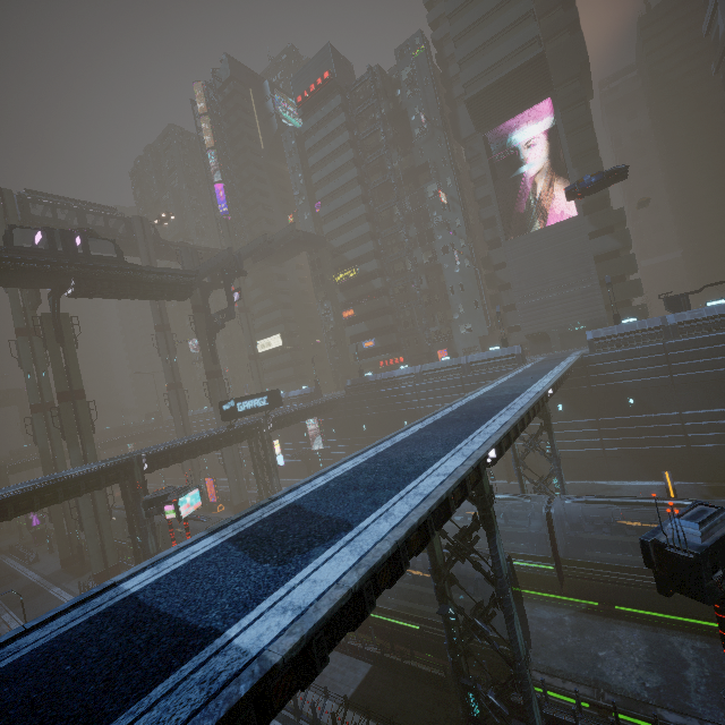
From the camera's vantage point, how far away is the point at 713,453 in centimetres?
2944

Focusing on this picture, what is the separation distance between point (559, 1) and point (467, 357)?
4441 cm

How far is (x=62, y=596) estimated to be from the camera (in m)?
34.5

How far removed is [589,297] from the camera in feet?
139

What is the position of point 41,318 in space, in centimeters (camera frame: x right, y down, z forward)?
(-3159, -429, 3566)

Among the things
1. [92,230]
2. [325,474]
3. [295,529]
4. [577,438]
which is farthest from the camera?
[92,230]

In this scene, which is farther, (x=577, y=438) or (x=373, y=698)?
(x=577, y=438)

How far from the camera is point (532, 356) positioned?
4619 centimetres

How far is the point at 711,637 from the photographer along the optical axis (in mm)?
17438

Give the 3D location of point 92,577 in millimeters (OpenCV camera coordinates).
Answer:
(-27973, 22226, 37531)

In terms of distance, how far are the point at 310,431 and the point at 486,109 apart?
49578 millimetres

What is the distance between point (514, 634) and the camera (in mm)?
12977

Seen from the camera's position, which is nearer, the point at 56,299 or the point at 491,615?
the point at 491,615

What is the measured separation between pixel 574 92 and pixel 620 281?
76.8 ft

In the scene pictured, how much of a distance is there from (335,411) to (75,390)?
30013mm

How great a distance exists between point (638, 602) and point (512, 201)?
61579mm

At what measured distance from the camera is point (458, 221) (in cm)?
5197

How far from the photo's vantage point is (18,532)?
63.1m

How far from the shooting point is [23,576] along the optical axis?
42.1 metres

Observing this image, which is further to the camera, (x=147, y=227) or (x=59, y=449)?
(x=147, y=227)

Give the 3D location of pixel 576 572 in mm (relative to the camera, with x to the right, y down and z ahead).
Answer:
(11919, 11730, 20234)

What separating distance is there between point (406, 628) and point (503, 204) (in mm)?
65849

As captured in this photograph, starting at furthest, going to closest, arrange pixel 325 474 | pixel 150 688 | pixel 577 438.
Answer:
pixel 577 438 → pixel 325 474 → pixel 150 688
